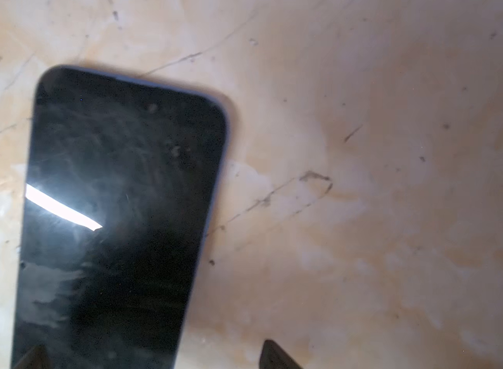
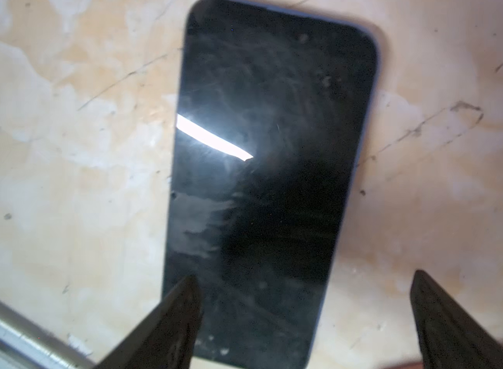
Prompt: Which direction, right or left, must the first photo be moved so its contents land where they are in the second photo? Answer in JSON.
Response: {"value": "right"}

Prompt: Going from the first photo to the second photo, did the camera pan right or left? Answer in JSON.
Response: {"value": "left"}

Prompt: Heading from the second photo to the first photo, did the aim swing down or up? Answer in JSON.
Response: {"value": "up"}

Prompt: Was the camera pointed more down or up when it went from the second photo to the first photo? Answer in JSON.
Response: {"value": "up"}

